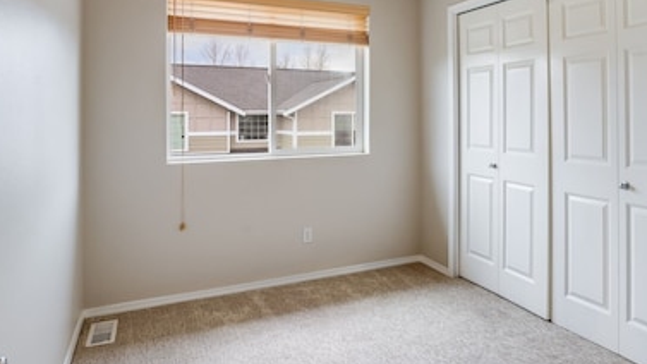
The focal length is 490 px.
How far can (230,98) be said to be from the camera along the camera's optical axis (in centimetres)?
381

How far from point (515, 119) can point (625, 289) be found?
1256 millimetres

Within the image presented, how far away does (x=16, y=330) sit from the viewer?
1.77 meters

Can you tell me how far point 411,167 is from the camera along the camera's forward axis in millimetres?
4255

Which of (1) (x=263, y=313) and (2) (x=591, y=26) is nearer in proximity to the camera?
(2) (x=591, y=26)

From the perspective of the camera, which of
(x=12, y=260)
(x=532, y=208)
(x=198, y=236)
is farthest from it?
(x=198, y=236)

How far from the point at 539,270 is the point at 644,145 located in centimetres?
112

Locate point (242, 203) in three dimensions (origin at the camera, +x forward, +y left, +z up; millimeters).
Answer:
(3820, 568, -144)

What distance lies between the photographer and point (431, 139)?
4095mm

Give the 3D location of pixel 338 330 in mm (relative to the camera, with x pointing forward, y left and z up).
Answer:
(3118, -117, -891)

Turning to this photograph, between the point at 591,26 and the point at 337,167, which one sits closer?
the point at 591,26

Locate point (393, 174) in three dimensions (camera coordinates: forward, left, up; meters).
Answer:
(4.20, -0.62, 0.07)

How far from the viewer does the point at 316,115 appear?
406 centimetres

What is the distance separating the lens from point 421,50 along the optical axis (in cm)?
412

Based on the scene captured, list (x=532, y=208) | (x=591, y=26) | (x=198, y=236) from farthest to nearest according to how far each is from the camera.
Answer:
(x=198, y=236), (x=532, y=208), (x=591, y=26)

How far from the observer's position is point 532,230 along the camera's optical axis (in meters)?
3.13

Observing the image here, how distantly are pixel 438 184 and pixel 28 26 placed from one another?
3024 mm

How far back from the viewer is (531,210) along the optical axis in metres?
3.13

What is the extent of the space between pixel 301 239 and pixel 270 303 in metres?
0.58

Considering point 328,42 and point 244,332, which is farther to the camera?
point 328,42

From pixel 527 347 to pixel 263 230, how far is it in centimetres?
205

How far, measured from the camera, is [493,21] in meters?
3.29

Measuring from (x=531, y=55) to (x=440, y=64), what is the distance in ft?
3.27
